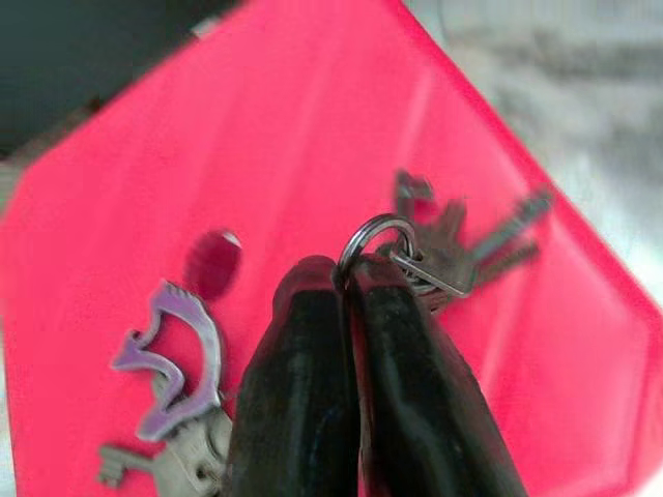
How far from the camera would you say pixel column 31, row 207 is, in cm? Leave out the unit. 23.2
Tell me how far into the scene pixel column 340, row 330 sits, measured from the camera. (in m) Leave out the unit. 0.065
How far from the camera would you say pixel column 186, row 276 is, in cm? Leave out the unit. 17.7
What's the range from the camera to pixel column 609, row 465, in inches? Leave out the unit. 4.0
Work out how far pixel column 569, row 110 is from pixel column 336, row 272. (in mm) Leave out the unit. 611
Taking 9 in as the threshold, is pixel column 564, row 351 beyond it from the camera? No
